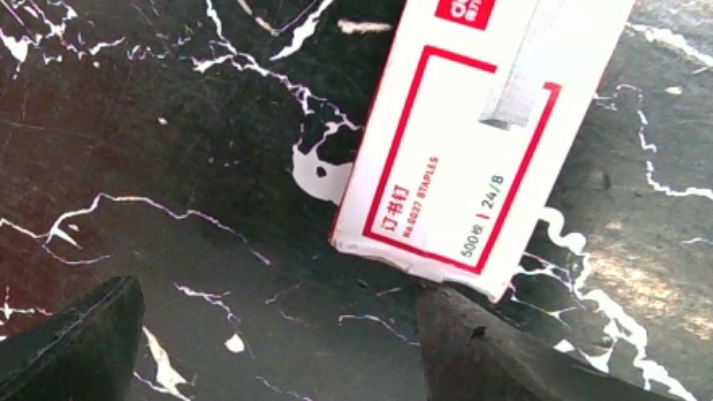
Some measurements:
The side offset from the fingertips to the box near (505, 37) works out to 43 mm right.
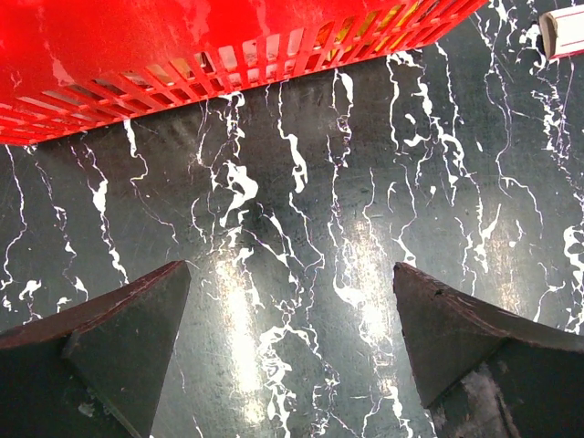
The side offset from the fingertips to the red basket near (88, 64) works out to 107 mm left.
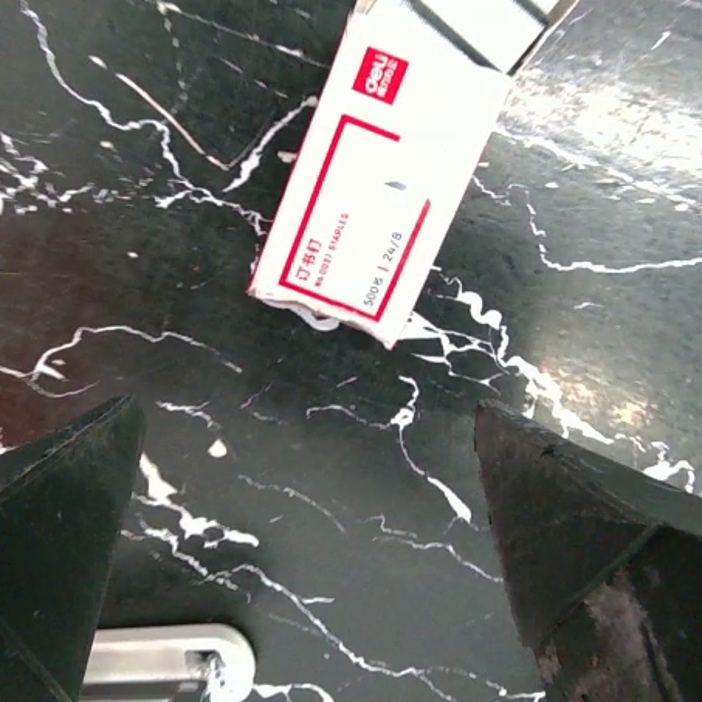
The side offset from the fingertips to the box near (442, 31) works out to 30 mm right.
